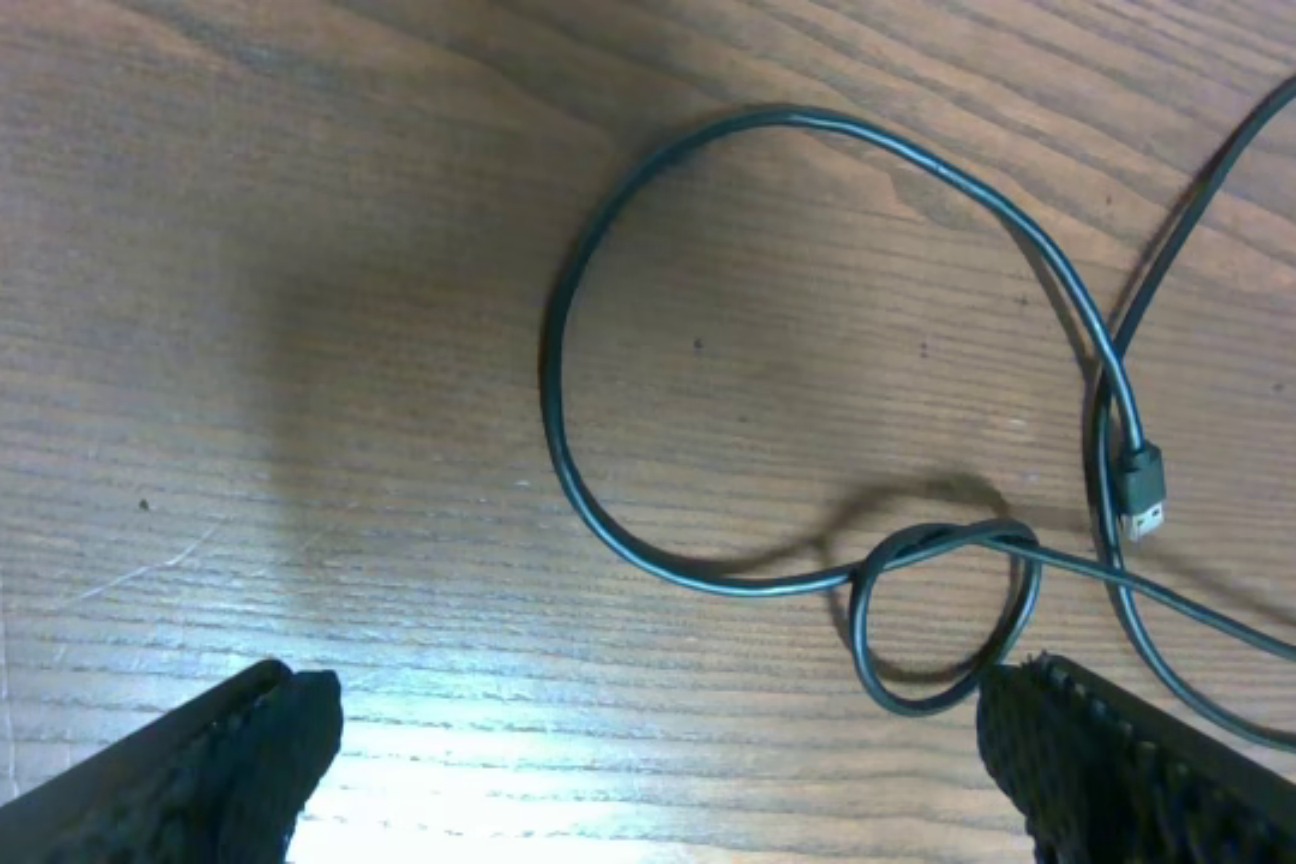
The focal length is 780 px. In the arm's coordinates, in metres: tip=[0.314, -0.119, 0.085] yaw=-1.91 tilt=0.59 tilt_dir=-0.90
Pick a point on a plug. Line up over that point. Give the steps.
Plug: at (1138, 471)
Spot straight below the gripper: (523, 588)
Offset right in the picture ≈ 0.177 m
Offset up in the picture ≈ 0.027 m
Picture right, in the arm's axes = (cos(yaw), sin(yaw)) = (cos(-1.91), sin(-1.91)) = (-0.333, -0.943)
Picture up, in the arm's axes = (-sin(yaw), cos(yaw)) = (0.943, -0.333)
Move = offset right · picture right + offset up · picture up = 0.177 · (-0.333, -0.943) + 0.027 · (0.943, -0.333) = (-0.033, -0.176) m
Goal = tip + move = (0.314, -0.119) + (-0.033, -0.176) = (0.281, -0.295) m
Length of the move = √((-0.033)² + (-0.176)²) = 0.179 m
Lined up before moving (within 0.02 m)? 0.179 ≥ 0.02, so no
